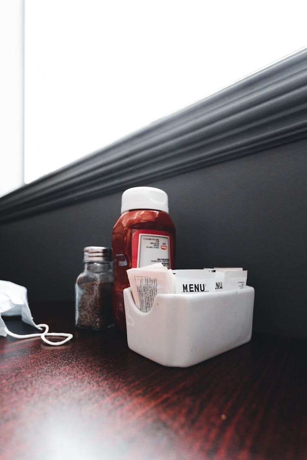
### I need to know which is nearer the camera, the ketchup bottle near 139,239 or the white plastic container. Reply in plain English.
The white plastic container, I think.

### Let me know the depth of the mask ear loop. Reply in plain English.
It's 39.0 cm away.

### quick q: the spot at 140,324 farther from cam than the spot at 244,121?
no

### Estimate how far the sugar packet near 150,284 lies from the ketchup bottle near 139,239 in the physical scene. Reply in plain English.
Estimated: 9.2 cm.

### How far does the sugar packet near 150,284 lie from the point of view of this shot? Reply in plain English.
The sugar packet near 150,284 sits about 33.0 cm away.

